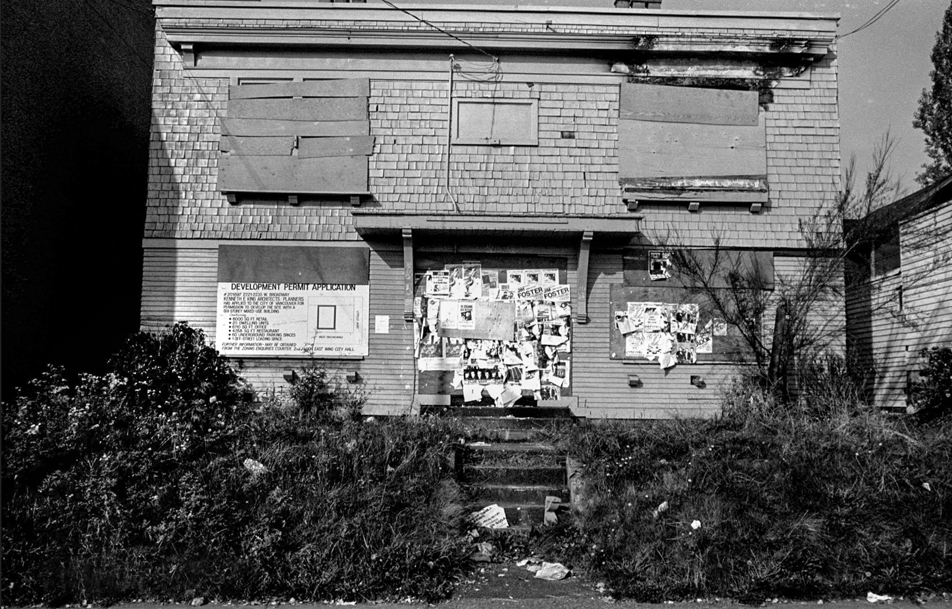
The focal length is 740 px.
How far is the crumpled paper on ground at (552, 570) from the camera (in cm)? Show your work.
Endpoints: (536, 571), (569, 573)
True span ≈ 30.2 cm
Span in the image = √((569 - 536)² + (573 - 571)²) = 33 px
Depth = focal length · true span / span in the image = 740 · 30.2 / 33 = 677.2 cm
